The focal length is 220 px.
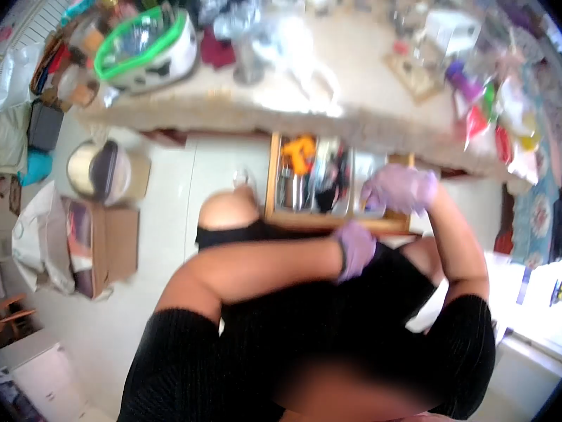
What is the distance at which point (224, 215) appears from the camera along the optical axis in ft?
1.104

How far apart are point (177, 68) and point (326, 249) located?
0.362 m

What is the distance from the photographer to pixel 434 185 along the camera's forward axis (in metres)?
0.258

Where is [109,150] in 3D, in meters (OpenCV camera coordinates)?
(-0.544, -0.189, 0.508)

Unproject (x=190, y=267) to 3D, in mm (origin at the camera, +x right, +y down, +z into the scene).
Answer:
(-128, 80, 281)

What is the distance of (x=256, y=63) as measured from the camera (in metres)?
0.297

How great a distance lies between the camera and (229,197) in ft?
1.187

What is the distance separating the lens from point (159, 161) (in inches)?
31.78

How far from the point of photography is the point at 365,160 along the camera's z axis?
60.6cm

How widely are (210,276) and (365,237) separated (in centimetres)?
25.4

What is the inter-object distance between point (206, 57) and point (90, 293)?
0.777 meters

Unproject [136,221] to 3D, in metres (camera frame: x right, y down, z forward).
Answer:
(-0.628, 0.048, 0.787)

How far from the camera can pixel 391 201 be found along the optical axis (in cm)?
31.4

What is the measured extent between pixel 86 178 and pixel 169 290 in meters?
0.551

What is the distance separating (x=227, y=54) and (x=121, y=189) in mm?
617

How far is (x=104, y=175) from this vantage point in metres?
0.521

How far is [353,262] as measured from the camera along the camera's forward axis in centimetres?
29.9

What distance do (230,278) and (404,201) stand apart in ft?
0.914
